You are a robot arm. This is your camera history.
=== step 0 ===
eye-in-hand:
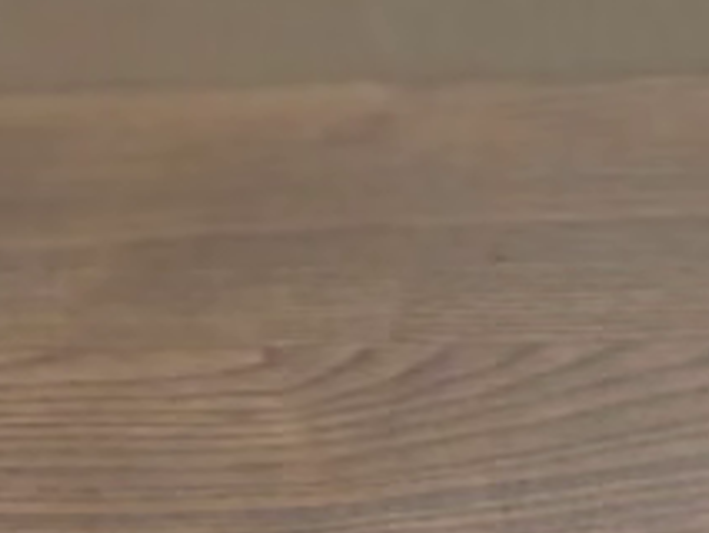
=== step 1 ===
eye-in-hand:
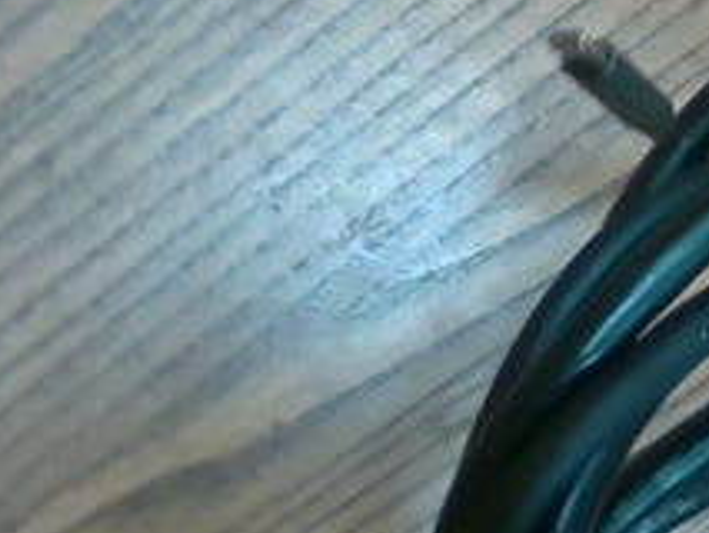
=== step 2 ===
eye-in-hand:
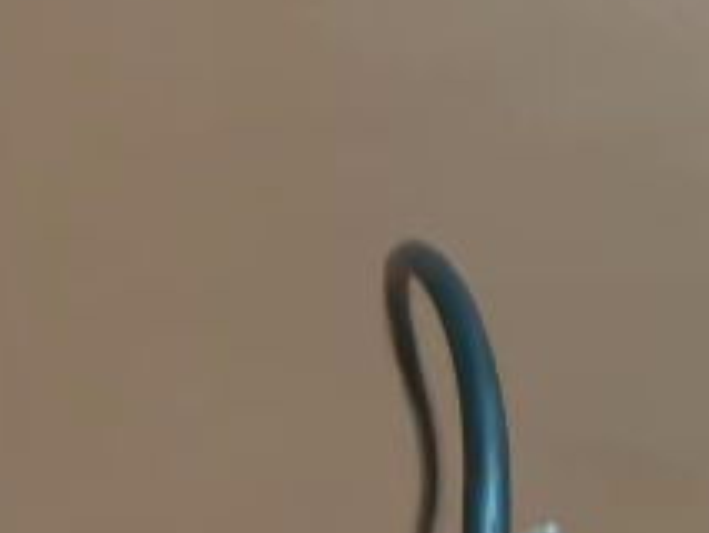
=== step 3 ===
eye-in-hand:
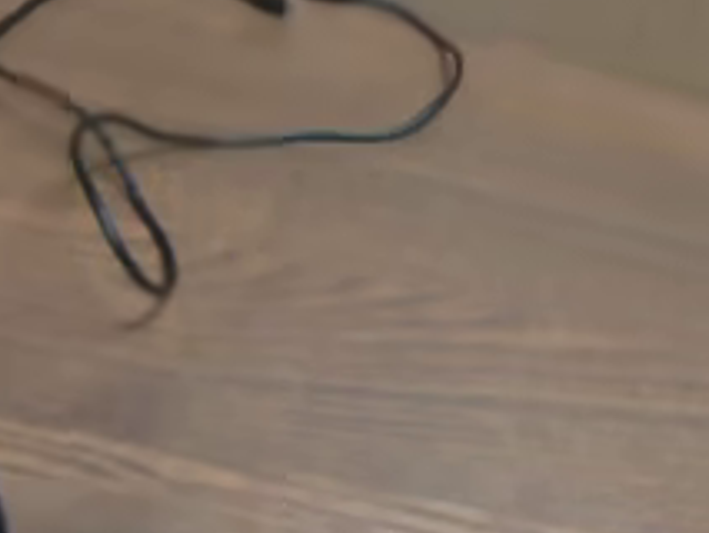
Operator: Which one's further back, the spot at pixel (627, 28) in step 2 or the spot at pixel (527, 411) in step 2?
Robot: The spot at pixel (527, 411) in step 2
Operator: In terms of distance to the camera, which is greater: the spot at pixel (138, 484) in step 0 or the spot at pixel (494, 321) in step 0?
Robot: The spot at pixel (494, 321) in step 0
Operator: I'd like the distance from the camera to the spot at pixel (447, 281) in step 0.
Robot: 0.441 m
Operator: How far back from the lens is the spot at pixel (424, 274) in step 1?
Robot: 0.227 m
